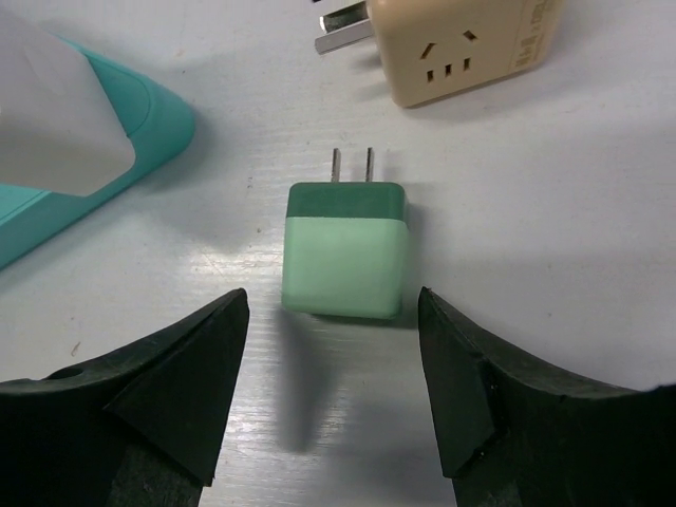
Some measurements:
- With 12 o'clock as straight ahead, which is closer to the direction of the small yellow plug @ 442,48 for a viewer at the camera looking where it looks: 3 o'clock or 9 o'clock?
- 3 o'clock
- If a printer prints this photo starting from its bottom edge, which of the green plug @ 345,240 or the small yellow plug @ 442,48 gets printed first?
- the green plug
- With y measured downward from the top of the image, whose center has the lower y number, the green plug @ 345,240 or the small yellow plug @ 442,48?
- the small yellow plug
